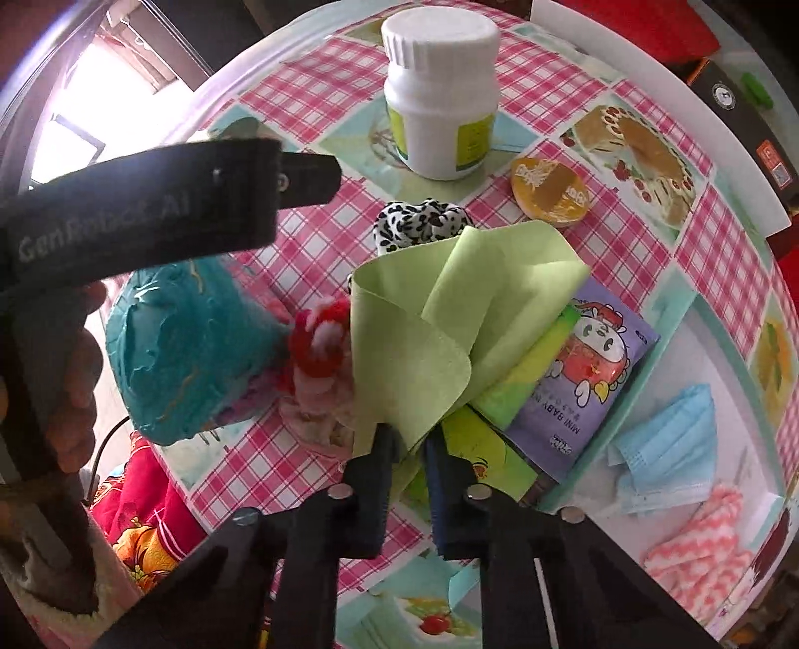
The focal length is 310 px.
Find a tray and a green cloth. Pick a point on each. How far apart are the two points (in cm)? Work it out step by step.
Tray: pixel (644, 380), depth ≈ 11.9 cm
Green cloth: pixel (450, 320), depth ≈ 11.1 cm
Offset across the image ≈ 10.6 cm
Depth offset = 11.9 − 11.1 = 0.8 cm
Distance = √(offset across the image² + depth offset²) = √(10.6² + 0.8²) = 10.6 cm
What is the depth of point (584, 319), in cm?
13.4
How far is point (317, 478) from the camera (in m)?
0.165
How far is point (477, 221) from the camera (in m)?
0.163
